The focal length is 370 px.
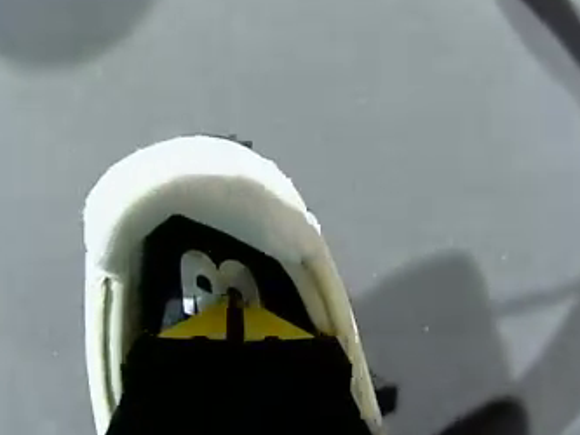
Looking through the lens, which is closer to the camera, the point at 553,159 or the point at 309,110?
the point at 309,110

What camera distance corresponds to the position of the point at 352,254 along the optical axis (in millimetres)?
188

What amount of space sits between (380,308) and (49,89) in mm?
228

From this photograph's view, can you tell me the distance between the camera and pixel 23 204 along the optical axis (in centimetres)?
16.7

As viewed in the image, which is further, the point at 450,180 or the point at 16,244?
the point at 450,180

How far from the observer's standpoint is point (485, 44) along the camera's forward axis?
22.7 cm

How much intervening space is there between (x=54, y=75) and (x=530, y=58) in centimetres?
35.0

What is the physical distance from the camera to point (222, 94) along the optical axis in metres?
0.19

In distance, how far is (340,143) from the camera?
0.20 meters

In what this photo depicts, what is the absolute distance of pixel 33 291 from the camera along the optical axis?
0.527 feet

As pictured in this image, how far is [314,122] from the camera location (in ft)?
0.65

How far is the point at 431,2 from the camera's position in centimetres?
22.7

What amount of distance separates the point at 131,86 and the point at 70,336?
0.472ft

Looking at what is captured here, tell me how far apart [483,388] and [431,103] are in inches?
7.06

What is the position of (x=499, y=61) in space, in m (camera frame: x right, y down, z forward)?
(0.160, -0.109, 0.226)

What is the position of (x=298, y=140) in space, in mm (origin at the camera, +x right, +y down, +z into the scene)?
(5, -41, 194)

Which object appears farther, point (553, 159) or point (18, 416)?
point (553, 159)

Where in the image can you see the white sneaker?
[204, 169]
